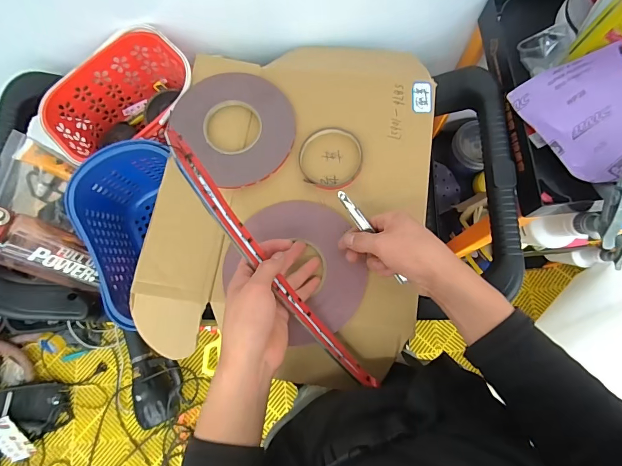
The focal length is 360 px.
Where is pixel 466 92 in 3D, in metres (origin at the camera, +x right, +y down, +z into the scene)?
(0.240, -0.217, 0.545)

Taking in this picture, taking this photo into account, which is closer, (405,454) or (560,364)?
(405,454)

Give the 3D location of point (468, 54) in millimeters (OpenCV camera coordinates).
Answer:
(285, -321, 637)

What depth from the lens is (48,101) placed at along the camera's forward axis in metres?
0.541

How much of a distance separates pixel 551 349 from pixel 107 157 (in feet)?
1.886

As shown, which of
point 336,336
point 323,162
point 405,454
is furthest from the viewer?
point 323,162

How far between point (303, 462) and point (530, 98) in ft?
1.747

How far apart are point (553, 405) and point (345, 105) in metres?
0.427

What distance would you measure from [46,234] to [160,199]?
21.6 cm

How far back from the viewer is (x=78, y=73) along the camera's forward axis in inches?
22.07

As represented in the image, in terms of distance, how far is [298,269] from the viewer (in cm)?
44.9

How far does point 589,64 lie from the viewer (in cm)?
45.4

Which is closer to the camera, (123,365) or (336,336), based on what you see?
(336,336)

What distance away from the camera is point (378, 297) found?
1.476 feet

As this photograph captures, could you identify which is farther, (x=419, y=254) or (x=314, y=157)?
(x=314, y=157)

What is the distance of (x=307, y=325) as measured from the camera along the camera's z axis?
40.9cm

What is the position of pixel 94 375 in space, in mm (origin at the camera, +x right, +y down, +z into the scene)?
(-788, 521, 1364)

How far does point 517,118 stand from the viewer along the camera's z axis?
0.498m

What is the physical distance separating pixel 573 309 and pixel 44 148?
4.309 ft

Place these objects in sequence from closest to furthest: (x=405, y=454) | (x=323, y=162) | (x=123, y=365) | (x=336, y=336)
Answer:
(x=405, y=454) < (x=336, y=336) < (x=323, y=162) < (x=123, y=365)

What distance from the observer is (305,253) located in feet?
1.531

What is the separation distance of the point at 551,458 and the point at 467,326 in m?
0.123

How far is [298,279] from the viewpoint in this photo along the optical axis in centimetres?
44.1
